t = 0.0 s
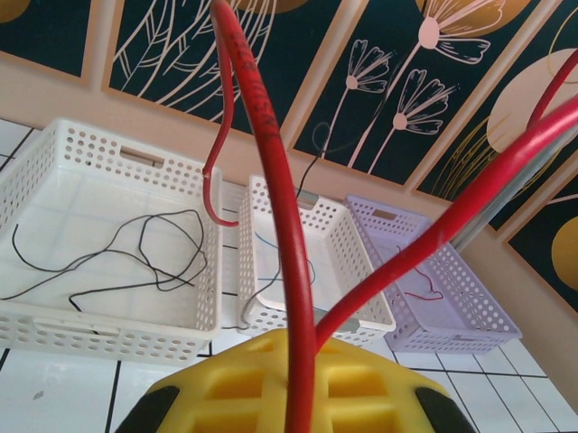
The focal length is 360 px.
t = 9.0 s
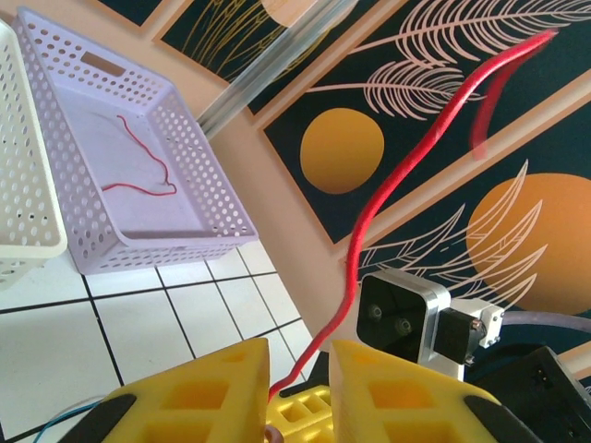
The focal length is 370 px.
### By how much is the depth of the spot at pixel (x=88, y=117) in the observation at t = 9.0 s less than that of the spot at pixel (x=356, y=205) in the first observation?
0.242m

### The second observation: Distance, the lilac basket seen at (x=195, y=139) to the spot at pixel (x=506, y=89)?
0.536m

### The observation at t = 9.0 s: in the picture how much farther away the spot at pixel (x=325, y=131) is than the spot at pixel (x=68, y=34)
0.287m

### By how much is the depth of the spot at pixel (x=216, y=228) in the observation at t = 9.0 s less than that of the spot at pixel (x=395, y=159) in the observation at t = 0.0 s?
0.219m

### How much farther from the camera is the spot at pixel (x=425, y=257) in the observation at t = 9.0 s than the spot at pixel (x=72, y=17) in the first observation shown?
0.148m

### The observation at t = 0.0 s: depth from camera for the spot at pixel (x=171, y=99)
0.622m

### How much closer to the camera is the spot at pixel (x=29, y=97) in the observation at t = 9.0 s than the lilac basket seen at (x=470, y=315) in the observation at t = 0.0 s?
0.361m

